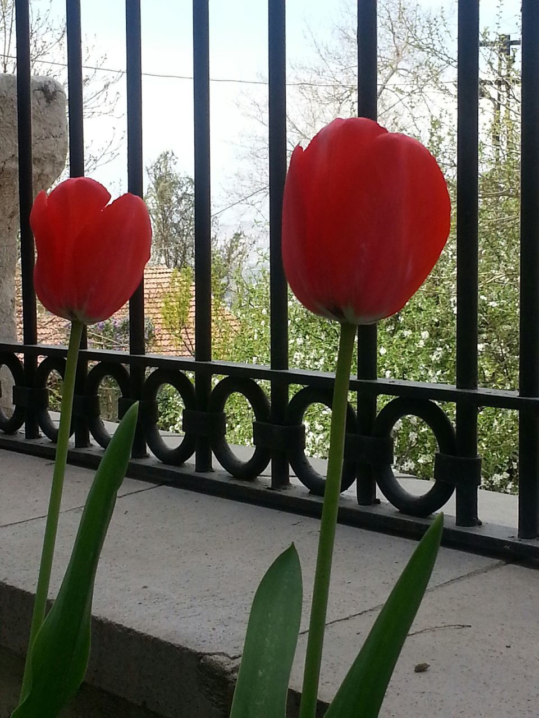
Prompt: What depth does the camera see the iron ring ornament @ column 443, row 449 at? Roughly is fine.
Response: 109 cm

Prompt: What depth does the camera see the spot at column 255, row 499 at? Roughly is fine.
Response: 122 cm

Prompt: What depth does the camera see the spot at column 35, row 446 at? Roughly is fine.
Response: 143 cm

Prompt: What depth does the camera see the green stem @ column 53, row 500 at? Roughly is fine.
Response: 66 cm

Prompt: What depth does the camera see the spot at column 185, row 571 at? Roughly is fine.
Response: 102 cm

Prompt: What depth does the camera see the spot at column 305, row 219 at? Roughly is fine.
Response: 59 cm

